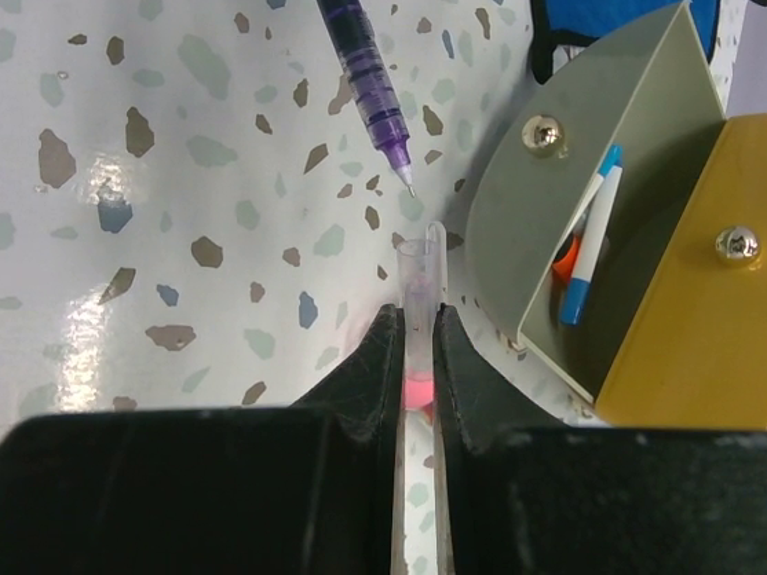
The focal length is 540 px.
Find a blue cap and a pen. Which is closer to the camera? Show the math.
Blue cap: pixel (576, 292), depth ~ 35.0 cm
Pen: pixel (347, 24), depth ~ 12.6 cm
Compare the depths: 12.6 < 35.0
Closer: pen
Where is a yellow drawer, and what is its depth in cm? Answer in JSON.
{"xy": [708, 348], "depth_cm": 27.7}
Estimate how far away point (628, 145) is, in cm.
37.0
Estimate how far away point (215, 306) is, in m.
0.247
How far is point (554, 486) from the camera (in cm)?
3.1
